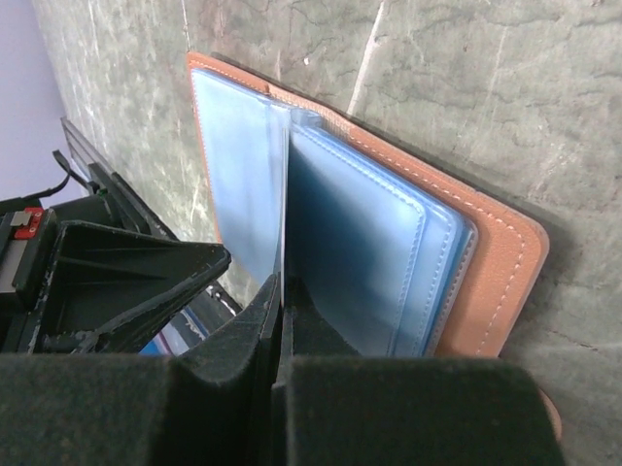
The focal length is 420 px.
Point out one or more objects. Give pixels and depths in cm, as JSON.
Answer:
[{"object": "card holder", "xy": [490, 256], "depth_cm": 9.2}]

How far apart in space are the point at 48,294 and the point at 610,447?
0.630 ft

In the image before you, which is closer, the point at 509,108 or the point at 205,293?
the point at 509,108

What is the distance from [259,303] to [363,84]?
6.5cm

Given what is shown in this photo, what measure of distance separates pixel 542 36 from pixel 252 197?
0.113 meters

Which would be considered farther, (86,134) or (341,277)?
(86,134)

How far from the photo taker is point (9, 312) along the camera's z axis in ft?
0.527

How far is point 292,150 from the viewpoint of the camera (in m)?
0.129

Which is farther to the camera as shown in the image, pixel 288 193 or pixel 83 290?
pixel 83 290

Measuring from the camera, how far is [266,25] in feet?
0.464

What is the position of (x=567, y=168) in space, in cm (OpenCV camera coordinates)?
(4.8, -1.2, 8.0)

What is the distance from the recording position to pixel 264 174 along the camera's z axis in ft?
0.492

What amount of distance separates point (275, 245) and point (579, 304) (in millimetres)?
104

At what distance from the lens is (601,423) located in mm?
90

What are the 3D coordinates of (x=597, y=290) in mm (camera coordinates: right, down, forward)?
(55, 11, 82)

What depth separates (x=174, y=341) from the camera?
0.454m

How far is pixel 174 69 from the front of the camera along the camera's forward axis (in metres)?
0.219

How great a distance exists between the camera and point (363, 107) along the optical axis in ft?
0.384
